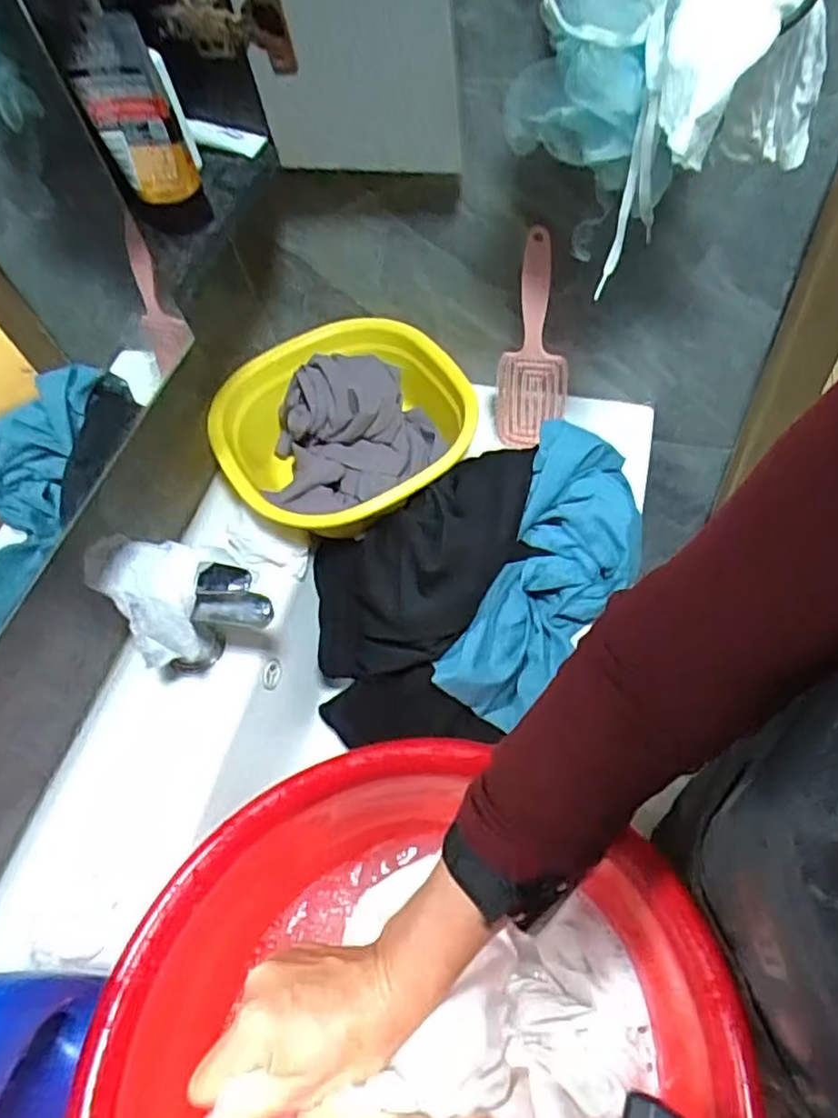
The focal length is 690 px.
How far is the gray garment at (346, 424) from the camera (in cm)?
74.3
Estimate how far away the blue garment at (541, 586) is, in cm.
65.3
